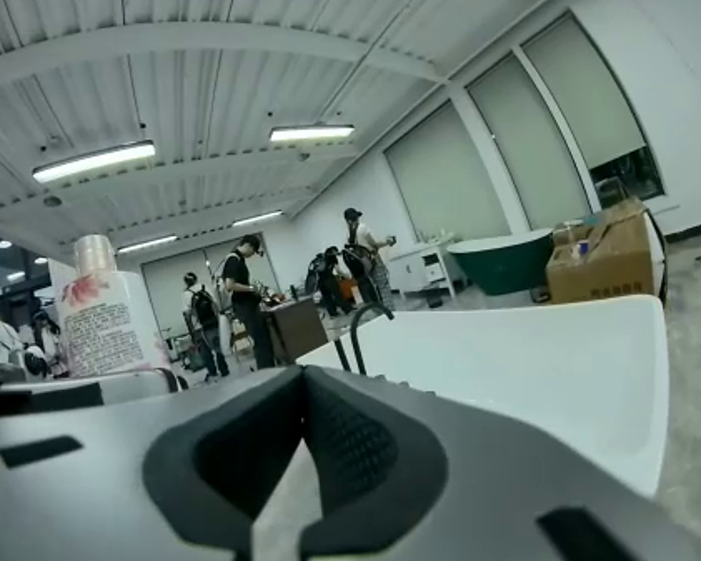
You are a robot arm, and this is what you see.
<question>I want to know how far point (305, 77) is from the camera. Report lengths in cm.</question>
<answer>roughly 213.1cm</answer>
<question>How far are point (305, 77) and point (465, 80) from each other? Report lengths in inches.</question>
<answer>roughly 87.8in</answer>
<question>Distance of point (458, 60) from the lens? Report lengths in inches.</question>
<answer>roughly 96.2in</answer>
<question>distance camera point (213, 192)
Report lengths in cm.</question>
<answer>roughly 391.4cm</answer>
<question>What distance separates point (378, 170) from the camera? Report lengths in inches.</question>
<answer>roughly 177.6in</answer>
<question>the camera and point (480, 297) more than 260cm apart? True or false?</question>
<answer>true</answer>
